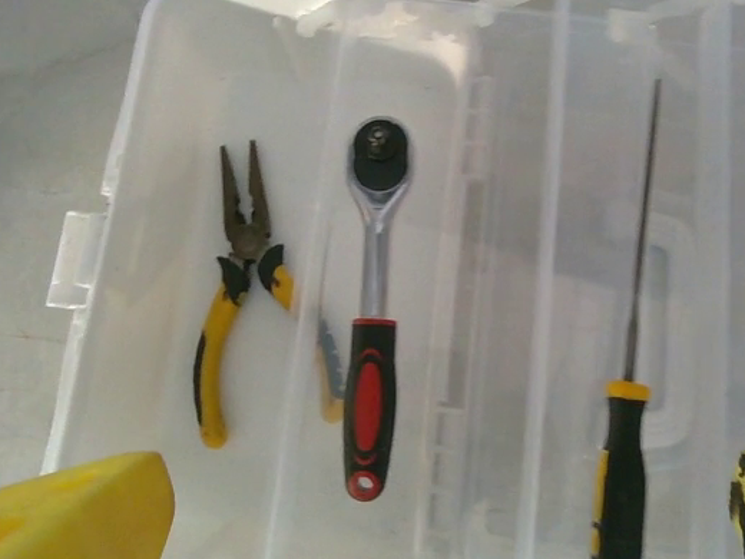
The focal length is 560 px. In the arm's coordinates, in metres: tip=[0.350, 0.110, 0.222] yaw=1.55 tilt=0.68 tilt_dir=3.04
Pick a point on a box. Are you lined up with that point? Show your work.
Box: pixel (520, 102)
Where the gripper would land if lowered straight down: (424, 423)
Gap right in the picture ≈ 0.057 m
Gap up in the picture ≈ 0.181 m
Picture right, in the arm's axes = (cos(yaw), sin(yaw)) = (cos(1.55), sin(1.55)) = (0.021, 1.000)
Picture up, in the arm's axes = (-sin(yaw), cos(yaw)) = (-1.000, 0.021)
Move = gap right * picture right + gap up * picture up = 0.057 * (0.021, 1.000) + 0.181 * (-1.000, 0.021) = (-0.180, 0.061) m
Target = tip + move = (0.350, 0.110) + (-0.180, 0.061) = (0.170, 0.171) m
Distance to move = sqrt((-0.180)^2 + 0.061^2) = 0.190 m
Lined up (within 0.02 m)? 0.190 >= 0.02, so no
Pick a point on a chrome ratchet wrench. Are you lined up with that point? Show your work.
Chrome ratchet wrench: pixel (380, 151)
Where the gripper would land if lowered straight down: (424, 423)
Gap right in the picture ≈ -0.019 m
Gap up in the picture ≈ 0.112 m
Picture right, in the arm's axes = (cos(yaw), sin(yaw)) = (cos(1.55), sin(1.55)) = (0.021, 1.000)
Picture up, in the arm's axes = (-sin(yaw), cos(yaw)) = (-1.000, 0.021)
Move = gap right * picture right + gap up * picture up = -0.019 * (0.021, 1.000) + 0.112 * (-1.000, 0.021) = (-0.112, -0.017) m
Target = tip + move = (0.350, 0.110) + (-0.112, -0.017) = (0.238, 0.093) m
Distance to move = sqrt((-0.112)^2 + (-0.017)^2) = 0.113 m
Lined up (within 0.02 m)? 0.113 >= 0.02, so no
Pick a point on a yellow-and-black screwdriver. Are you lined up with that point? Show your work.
Yellow-and-black screwdriver: pixel (618, 516)
Where the gripper would land if lowered straight down: (424, 423)
Gap right in the picture ≈ 0.057 m
Gap up in the picture ≈ -0.024 m
Picture right, in the arm's axes = (cos(yaw), sin(yaw)) = (cos(1.55), sin(1.55)) = (0.021, 1.000)
Picture up, in the arm's axes = (-sin(yaw), cos(yaw)) = (-1.000, 0.021)
Move = gap right * picture right + gap up * picture up = 0.057 * (0.021, 1.000) + (-0.024) * (-1.000, 0.021) = (0.025, 0.056) m
Target = tip + move = (0.350, 0.110) + (0.025, 0.056) = (0.375, 0.166) m
Distance to move = sqrt(0.025^2 + 0.056^2) = 0.061 m
Lined up (within 0.02 m)? 0.061 >= 0.02, so no
